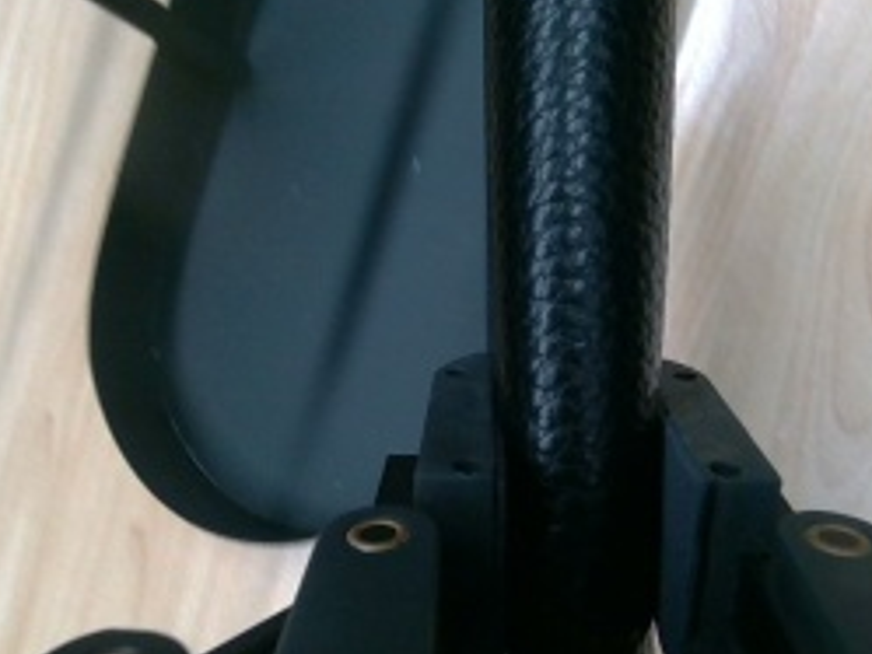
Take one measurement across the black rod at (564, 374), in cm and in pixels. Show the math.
True size ≈ 1.9 cm
Edge pixels: (495, 374), (656, 374)
Size in pixels = 656 - 495 = 161 px
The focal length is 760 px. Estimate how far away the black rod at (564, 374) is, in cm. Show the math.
Depth = focal length × true size / size in pixels = 760 × 1.9 / 161 = 9.0 cm
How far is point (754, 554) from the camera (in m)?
0.08
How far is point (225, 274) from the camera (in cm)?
28.2
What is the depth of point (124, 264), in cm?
26.8
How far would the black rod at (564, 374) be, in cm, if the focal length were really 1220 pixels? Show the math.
Depth = focal length × true size / size in pixels = 1220 × 1.9 / 161 = 14.4 cm
